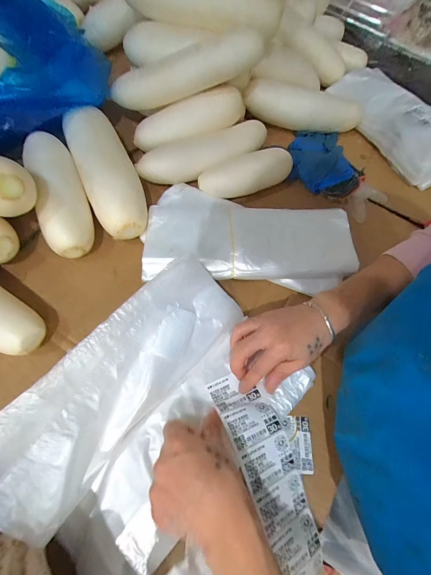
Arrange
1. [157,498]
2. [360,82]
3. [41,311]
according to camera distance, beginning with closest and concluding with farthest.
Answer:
[157,498], [41,311], [360,82]

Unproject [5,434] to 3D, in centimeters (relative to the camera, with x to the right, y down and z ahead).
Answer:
(-19.8, 13.9, 26.6)

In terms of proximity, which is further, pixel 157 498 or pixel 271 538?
pixel 271 538

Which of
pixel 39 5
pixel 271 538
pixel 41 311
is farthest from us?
pixel 39 5

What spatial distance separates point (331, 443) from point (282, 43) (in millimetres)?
671

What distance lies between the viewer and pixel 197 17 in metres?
0.451

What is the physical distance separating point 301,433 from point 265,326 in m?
0.138

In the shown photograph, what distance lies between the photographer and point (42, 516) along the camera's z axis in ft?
0.790

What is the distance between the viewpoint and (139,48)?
463 millimetres

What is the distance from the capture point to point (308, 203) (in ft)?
1.616

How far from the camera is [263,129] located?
48.7 cm

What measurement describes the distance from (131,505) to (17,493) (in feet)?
0.343

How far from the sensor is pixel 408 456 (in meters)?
0.206

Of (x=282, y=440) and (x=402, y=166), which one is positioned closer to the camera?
(x=282, y=440)

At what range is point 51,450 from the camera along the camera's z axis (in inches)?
9.76

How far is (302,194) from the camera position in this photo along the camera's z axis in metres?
0.488

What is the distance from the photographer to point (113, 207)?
15.13 inches

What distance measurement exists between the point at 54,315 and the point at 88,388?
0.152 metres

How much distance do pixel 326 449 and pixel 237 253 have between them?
0.267 meters

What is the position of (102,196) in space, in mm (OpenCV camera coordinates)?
(-153, -123, 381)

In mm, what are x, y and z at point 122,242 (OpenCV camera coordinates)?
(-140, -68, 423)

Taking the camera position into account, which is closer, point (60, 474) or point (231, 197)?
point (60, 474)

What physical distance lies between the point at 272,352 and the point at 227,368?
2.81 inches
